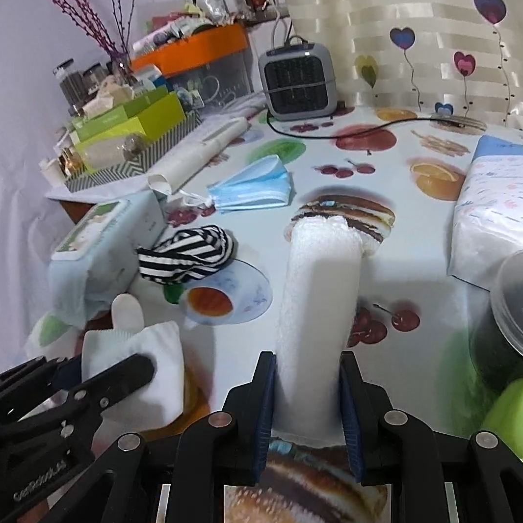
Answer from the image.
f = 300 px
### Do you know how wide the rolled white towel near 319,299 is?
about 29 millimeters

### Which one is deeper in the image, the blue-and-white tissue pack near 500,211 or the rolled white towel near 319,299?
the blue-and-white tissue pack

